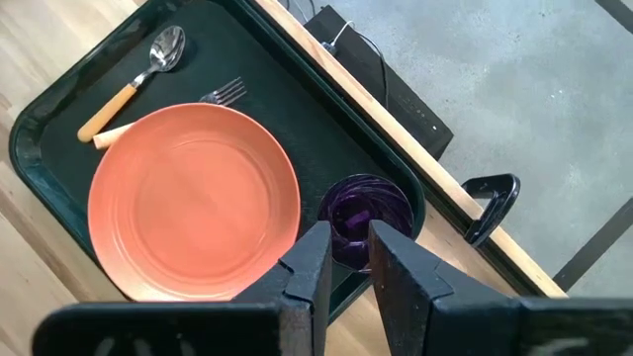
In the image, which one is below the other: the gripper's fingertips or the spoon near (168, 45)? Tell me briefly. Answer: The gripper's fingertips appear below the spoon near (168, 45) in the image.
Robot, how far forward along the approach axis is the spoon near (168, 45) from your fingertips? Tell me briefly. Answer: 0.347 metres in the pointing direction.
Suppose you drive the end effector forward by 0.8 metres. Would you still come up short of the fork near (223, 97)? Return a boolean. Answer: False
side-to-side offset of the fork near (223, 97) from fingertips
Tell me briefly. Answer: Best guess: 0.142 metres left.
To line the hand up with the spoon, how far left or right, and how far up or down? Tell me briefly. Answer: Shift 0.210 metres left and 0.071 metres up.
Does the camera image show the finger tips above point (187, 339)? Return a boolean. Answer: True.
